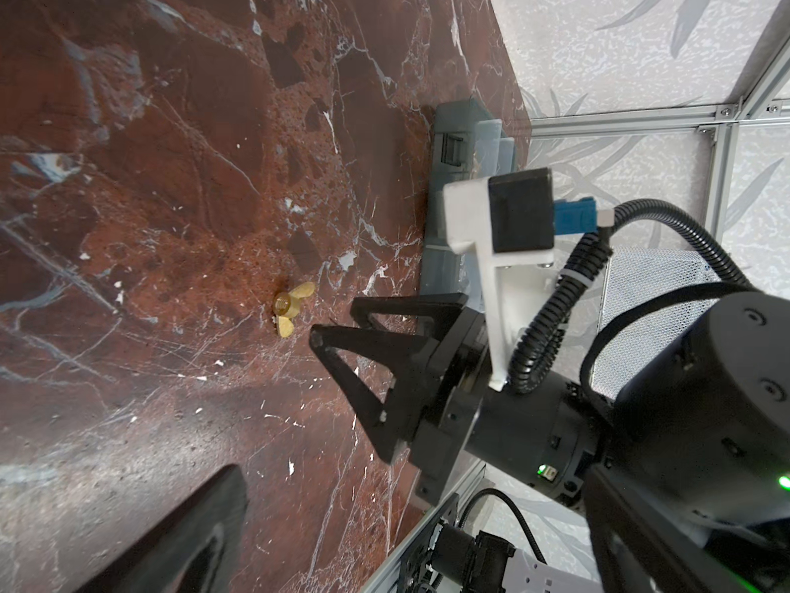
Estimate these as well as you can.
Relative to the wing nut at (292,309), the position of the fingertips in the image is lower.
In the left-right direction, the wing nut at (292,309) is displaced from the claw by 8.1 cm to the left.
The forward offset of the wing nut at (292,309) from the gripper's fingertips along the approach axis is 12.8 cm.
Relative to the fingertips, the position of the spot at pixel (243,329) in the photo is higher.
